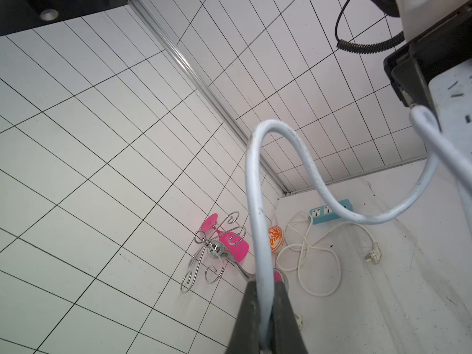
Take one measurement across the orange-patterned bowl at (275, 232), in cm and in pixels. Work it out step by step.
True size ~ 8.6 cm
Edges: (274, 226), (278, 249)
Size in pixels = sqrt((278 - 274)**2 + (249 - 226)**2) = 23 px
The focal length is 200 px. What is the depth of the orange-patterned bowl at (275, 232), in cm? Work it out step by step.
Depth = focal length * true size / size in pixels = 200 * 8.6 / 23 = 74.8 cm
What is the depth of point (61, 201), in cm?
44.4
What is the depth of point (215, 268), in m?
0.679
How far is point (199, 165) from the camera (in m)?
0.712
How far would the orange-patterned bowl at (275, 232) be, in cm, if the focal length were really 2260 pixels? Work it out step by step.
Depth = focal length * true size / size in pixels = 2260 * 8.6 / 23 = 845.0 cm
